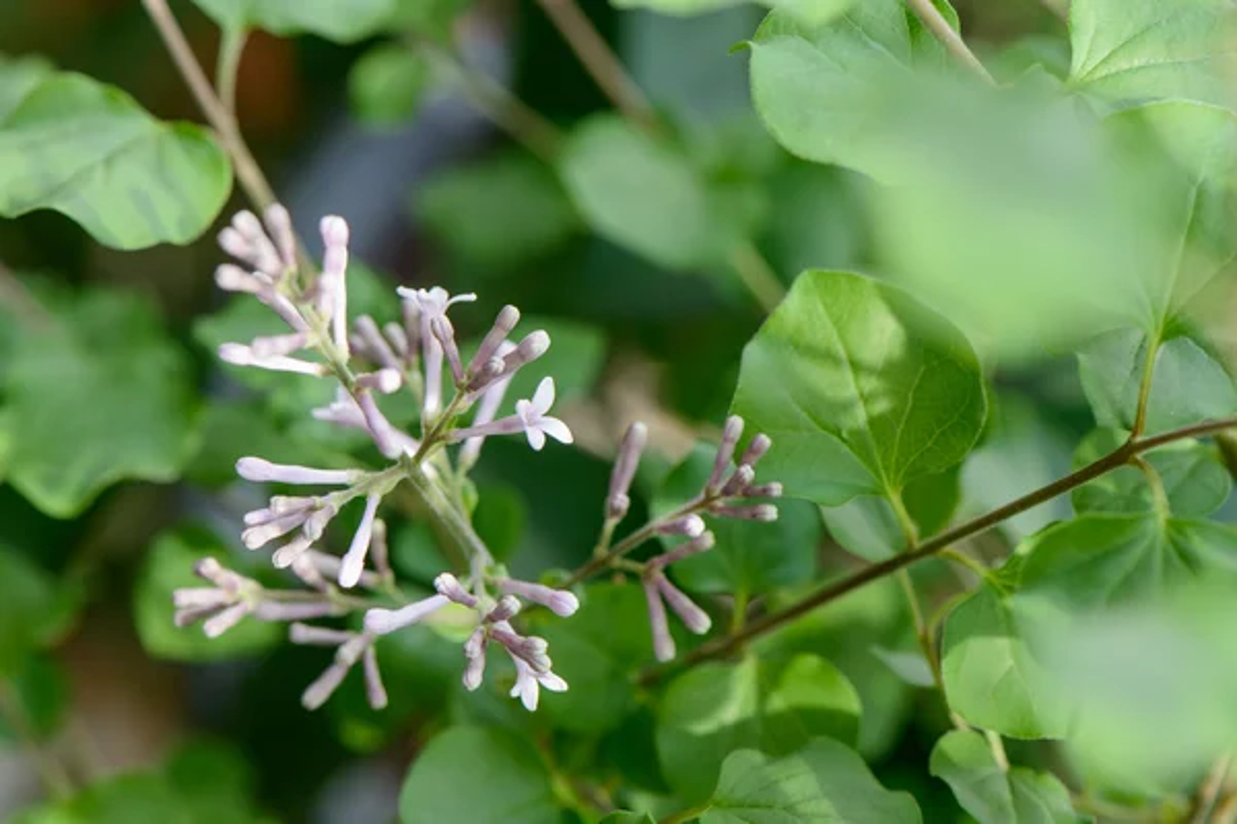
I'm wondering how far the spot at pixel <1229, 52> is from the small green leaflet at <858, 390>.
approximately 5.2 centimeters
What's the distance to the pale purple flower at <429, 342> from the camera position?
approximately 19.9 centimeters
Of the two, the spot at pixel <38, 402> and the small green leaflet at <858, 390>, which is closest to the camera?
the small green leaflet at <858, 390>
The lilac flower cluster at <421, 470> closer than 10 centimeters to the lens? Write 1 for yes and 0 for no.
0
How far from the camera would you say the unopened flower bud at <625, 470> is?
approximately 20.6 centimeters
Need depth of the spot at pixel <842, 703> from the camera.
approximately 22.1 centimeters
